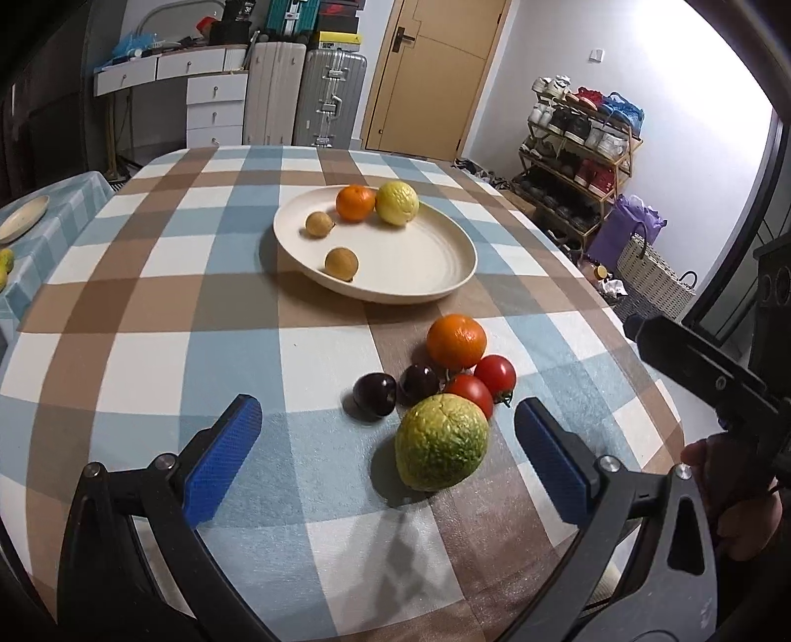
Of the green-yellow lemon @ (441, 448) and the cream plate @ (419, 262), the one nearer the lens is the green-yellow lemon.
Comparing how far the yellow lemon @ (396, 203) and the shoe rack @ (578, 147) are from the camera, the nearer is the yellow lemon.
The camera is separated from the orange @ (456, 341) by 194 mm.
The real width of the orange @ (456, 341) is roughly 42 mm.
